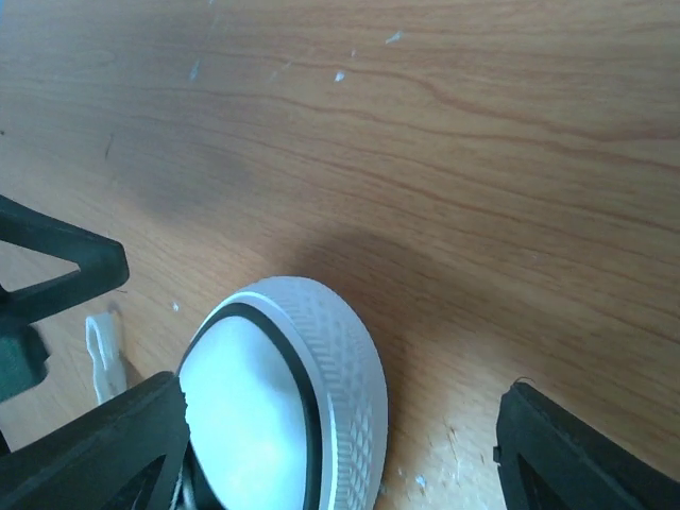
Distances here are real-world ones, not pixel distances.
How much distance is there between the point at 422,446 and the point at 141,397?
0.278 feet

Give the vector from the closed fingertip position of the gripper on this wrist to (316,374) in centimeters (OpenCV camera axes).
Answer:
(-0.7, -0.3, 1.1)

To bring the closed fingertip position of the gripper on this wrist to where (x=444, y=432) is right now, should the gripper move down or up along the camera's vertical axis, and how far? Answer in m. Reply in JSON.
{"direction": "down", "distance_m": 0.019}

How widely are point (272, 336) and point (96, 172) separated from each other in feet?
0.778

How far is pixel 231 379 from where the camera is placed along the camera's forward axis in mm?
117

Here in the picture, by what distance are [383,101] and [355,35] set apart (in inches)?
1.20

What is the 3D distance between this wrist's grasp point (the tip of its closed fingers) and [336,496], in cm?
3.2

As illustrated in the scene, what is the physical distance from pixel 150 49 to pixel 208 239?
0.135m

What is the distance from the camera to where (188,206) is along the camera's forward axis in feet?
0.690

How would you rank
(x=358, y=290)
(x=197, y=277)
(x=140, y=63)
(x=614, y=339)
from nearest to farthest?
(x=614, y=339) < (x=358, y=290) < (x=197, y=277) < (x=140, y=63)

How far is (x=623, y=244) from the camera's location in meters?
0.099

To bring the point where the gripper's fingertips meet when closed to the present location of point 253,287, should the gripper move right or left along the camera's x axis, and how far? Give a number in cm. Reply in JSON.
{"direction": "left", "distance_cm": 2.8}

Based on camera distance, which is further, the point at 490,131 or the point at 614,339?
the point at 490,131

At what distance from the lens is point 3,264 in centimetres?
39.3

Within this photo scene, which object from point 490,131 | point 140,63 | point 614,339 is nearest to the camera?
point 614,339

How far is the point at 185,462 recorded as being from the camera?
0.400ft

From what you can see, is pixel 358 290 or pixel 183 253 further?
pixel 183 253

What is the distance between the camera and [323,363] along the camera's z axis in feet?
0.352

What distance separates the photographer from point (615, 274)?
0.325 feet

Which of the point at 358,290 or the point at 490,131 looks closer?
the point at 490,131

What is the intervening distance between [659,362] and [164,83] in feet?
0.829

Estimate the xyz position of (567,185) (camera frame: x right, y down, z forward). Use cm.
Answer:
(5.9, -1.8, 10.7)

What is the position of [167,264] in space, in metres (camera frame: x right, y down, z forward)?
(-0.092, 0.005, 0.220)

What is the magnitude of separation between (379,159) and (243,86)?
0.087m

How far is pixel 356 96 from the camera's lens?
5.91 inches

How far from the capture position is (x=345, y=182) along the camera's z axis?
151mm

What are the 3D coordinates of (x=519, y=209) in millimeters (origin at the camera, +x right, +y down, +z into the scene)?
(49, -12, 114)
